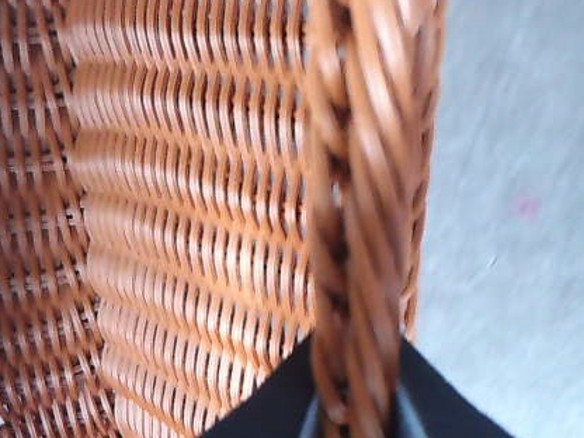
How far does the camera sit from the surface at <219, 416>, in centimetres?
Somewhere near 20.5 cm.
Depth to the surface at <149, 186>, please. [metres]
The surface at <149, 186> sits about 0.217 m away.
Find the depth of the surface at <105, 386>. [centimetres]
Estimated at 25.4 cm.
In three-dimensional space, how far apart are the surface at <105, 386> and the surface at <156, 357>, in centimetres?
approx 4.0 cm
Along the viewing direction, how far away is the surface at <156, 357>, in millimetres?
Somewhere near 227 mm.
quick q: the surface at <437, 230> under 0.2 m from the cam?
no
